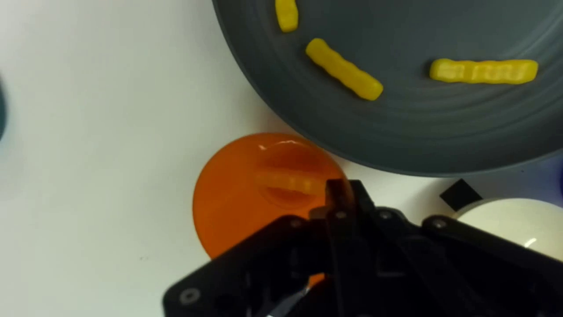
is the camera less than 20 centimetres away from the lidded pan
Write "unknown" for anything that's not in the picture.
unknown
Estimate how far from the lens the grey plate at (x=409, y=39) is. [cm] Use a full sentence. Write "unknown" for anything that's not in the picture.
The distance from the camera to the grey plate at (x=409, y=39) is 19.3 centimetres.
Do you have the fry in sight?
yes
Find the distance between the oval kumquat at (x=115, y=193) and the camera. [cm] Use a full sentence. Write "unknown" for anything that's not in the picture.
unknown
